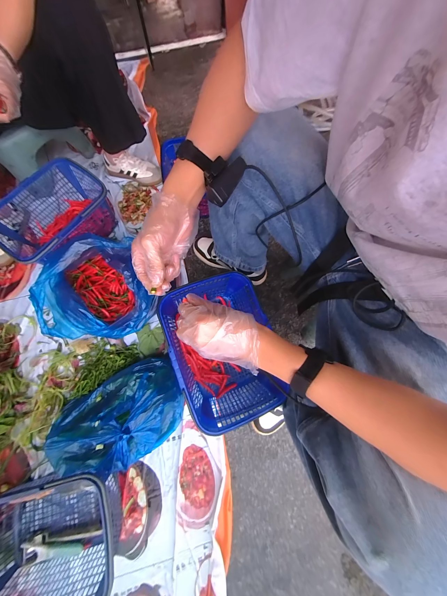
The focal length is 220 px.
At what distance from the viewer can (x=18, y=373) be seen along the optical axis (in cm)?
65.2

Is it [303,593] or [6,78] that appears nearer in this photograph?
[6,78]

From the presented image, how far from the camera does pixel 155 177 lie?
839 mm

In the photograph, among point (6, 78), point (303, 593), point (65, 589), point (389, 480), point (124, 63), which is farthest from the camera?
point (124, 63)

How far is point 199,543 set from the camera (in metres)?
0.57

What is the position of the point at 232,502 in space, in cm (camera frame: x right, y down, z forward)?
(2.4, 55.3, 59.1)

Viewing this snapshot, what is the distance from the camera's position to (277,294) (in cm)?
77.5

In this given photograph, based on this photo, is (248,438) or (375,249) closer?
(375,249)

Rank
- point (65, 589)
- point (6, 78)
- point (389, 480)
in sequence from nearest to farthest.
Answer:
1. point (389, 480)
2. point (6, 78)
3. point (65, 589)

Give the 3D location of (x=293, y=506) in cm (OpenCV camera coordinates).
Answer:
(19.6, 58.5, 61.4)

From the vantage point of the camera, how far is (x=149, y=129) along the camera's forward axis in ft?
3.14

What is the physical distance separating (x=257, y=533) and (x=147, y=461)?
0.35 m

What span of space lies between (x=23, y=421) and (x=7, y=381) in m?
0.12

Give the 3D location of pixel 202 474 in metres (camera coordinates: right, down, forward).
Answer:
(-0.060, 0.498, 0.619)

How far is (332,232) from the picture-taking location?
1.354 ft

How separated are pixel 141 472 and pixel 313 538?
0.50 meters

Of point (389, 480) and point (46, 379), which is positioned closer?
point (389, 480)

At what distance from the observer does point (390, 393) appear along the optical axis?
0.808 feet

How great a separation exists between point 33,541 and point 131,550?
0.757 feet

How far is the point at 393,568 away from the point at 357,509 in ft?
0.15

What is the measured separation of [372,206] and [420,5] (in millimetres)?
136

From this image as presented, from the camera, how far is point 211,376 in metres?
0.62

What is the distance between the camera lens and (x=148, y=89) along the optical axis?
40.07 inches
